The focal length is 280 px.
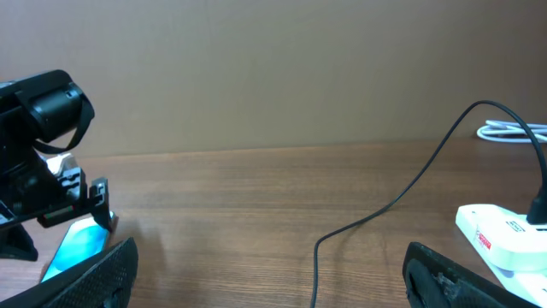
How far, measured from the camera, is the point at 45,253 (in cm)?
39.6

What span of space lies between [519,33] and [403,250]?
17.57 inches

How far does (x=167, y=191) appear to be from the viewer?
516 millimetres

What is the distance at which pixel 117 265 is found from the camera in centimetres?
8.3

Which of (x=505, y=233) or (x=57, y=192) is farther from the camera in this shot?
(x=57, y=192)

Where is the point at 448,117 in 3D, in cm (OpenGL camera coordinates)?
(35.7, 7.1, -55.3)

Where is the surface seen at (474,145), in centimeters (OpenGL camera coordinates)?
(39.0, 1.4, -52.5)

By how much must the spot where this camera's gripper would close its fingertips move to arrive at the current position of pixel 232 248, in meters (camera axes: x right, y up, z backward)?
(-0.049, -0.089, -0.265)

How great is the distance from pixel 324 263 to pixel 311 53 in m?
0.392

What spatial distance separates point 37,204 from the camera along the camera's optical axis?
305 millimetres

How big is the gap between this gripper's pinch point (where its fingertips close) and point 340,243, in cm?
27.5

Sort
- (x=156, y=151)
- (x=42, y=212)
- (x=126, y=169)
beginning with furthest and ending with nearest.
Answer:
(x=156, y=151) > (x=126, y=169) > (x=42, y=212)

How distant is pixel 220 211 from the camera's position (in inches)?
17.16

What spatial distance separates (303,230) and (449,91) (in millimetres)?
407

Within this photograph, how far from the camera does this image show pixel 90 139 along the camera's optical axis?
71.4 cm

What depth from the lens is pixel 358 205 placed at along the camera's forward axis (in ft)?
1.334

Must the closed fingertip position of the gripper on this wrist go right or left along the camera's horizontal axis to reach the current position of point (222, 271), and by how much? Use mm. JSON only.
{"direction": "left", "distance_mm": 57}

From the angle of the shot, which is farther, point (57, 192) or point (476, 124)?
point (476, 124)

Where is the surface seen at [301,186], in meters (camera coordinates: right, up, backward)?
(0.052, -0.056, -0.474)

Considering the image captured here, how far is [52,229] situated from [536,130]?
86.3cm

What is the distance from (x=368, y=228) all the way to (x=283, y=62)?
357mm

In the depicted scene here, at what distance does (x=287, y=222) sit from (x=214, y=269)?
0.389 ft

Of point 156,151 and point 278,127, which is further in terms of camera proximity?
point 156,151

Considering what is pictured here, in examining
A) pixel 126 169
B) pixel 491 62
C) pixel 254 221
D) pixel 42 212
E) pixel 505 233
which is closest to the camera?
pixel 505 233

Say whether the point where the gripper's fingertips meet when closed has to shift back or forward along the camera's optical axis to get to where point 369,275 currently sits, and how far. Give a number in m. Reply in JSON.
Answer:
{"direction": "forward", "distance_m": 0.202}

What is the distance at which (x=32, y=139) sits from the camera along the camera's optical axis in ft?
0.973

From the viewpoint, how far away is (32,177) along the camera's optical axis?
11.60 inches
